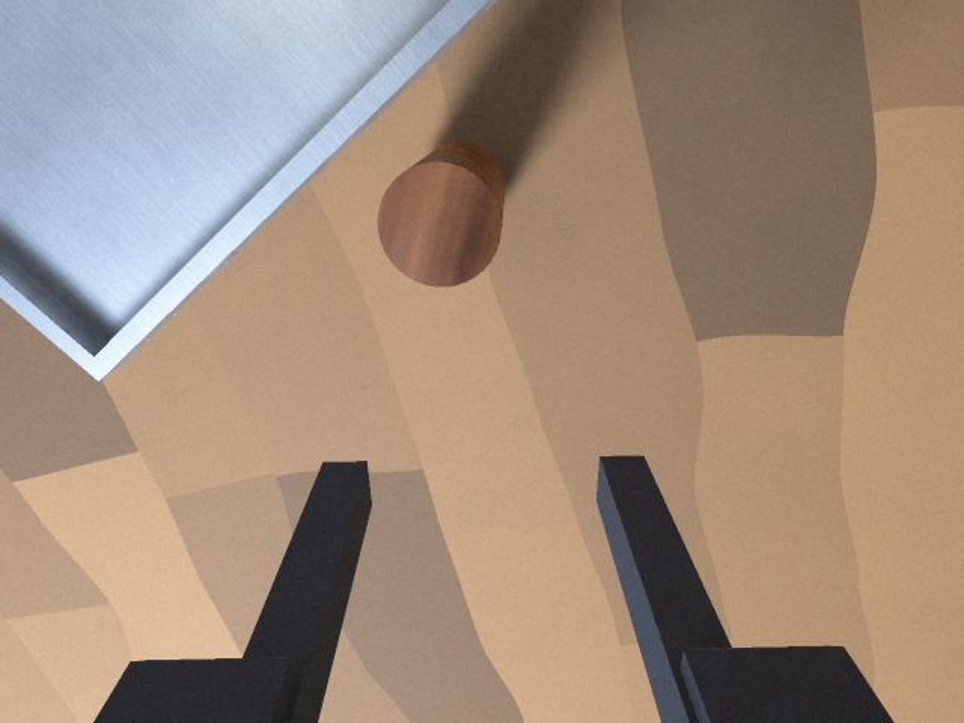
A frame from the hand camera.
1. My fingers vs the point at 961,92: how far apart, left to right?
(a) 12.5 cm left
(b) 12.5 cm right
b
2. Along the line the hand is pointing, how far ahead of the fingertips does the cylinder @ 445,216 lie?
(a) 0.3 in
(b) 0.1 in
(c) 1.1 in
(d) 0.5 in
c
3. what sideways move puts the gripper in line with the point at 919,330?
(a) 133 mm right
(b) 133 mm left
a
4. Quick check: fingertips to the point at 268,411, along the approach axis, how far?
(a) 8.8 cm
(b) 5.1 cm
a
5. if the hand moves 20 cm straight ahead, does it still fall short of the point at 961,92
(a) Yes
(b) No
b
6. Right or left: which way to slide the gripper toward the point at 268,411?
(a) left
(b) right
a
